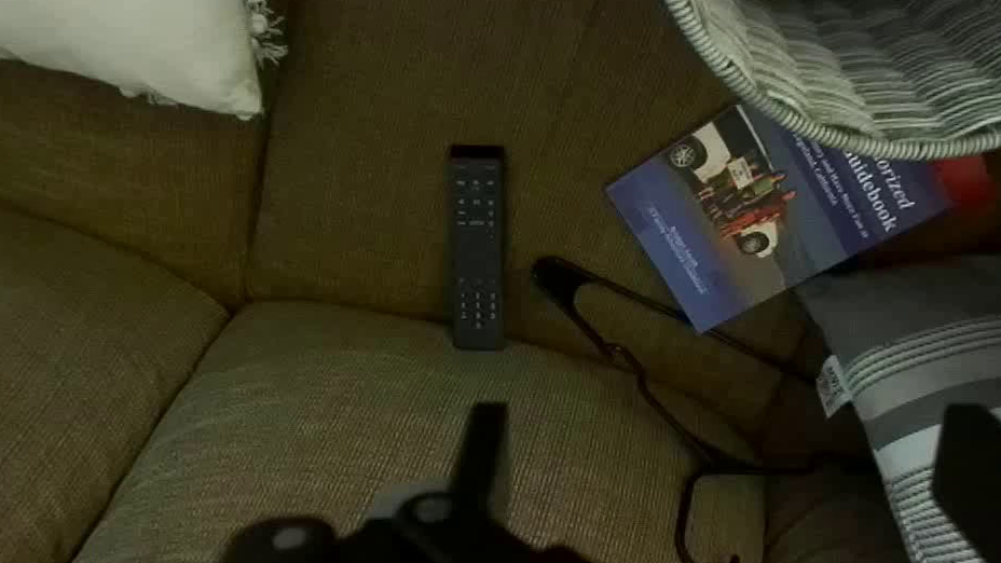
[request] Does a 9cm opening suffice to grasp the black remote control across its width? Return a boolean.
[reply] true
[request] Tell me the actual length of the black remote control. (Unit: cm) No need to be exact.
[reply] approximately 18cm
